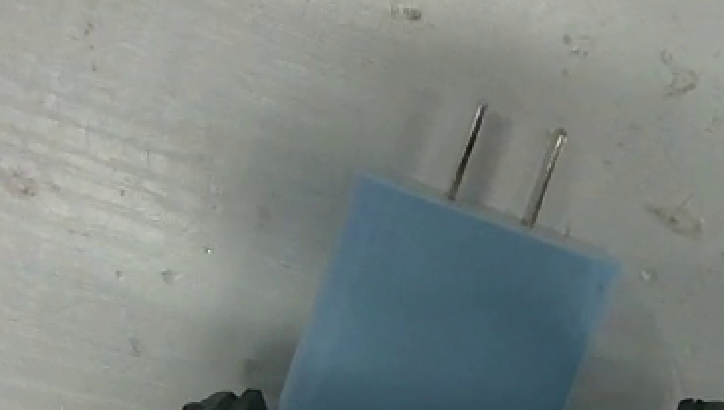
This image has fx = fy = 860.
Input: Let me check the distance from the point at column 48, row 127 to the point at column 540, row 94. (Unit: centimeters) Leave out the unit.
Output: 8.0
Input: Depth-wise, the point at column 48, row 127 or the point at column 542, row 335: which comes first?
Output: point at column 542, row 335
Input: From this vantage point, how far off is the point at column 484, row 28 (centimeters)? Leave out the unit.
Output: 14.0
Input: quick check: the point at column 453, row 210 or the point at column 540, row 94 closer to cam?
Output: point at column 453, row 210
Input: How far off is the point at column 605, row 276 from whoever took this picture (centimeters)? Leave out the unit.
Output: 12.0
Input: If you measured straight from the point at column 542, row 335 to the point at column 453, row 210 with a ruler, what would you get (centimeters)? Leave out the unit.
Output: 2.2
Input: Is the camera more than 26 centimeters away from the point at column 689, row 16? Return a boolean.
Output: false
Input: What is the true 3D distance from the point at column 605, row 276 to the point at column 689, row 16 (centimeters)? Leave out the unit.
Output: 4.7
